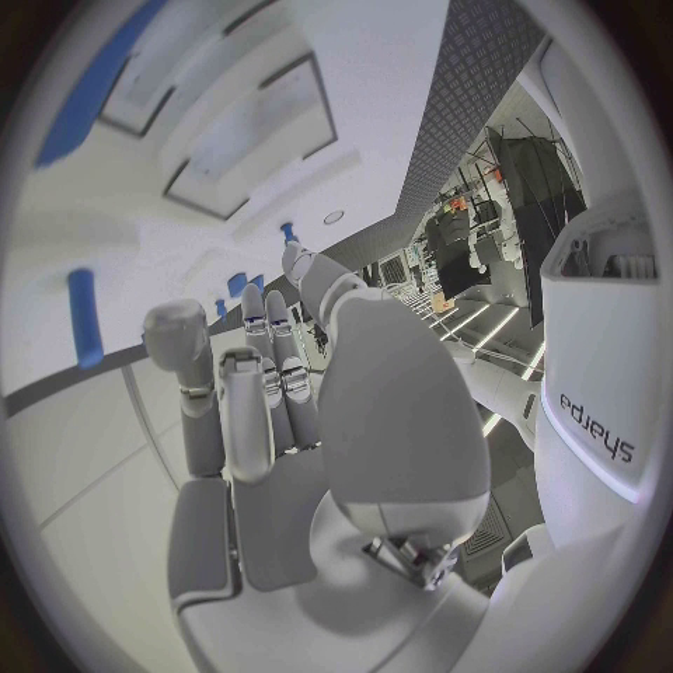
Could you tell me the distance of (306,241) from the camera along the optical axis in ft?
0.677

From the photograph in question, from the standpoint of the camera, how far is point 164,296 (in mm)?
143
